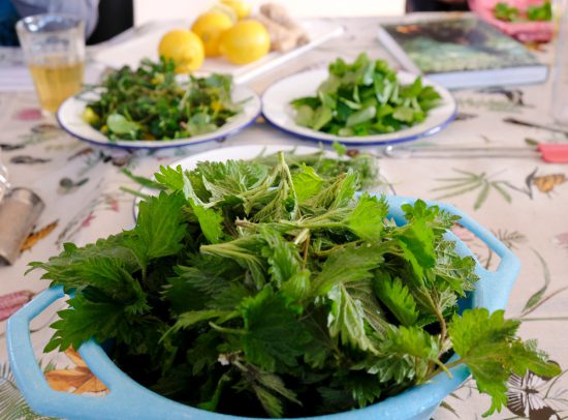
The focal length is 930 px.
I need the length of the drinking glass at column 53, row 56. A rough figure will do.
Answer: 11 cm
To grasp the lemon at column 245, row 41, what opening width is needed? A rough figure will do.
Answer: 7 cm
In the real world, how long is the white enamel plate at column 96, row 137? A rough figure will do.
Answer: 22 cm
